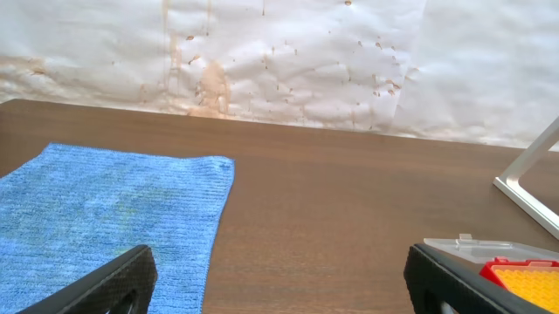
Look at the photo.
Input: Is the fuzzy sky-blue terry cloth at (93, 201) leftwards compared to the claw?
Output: Yes.
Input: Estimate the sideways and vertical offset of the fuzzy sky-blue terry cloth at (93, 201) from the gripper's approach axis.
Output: Left by 237 millimetres; down by 130 millimetres.
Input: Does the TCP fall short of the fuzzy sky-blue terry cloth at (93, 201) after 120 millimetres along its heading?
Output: Yes.
